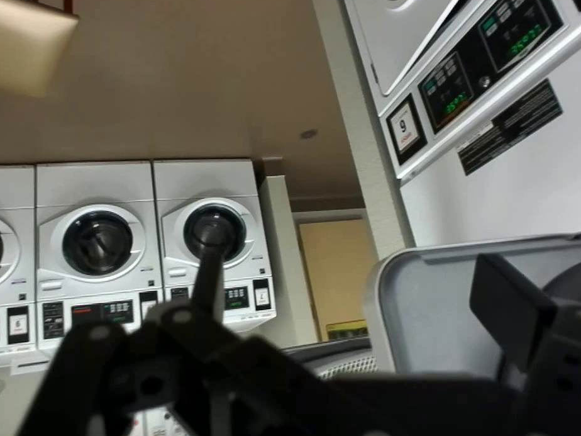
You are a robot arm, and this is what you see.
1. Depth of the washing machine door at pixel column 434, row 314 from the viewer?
about 0.19 m
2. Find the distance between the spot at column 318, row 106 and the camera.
about 3.05 m
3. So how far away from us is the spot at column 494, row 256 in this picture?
about 0.16 m
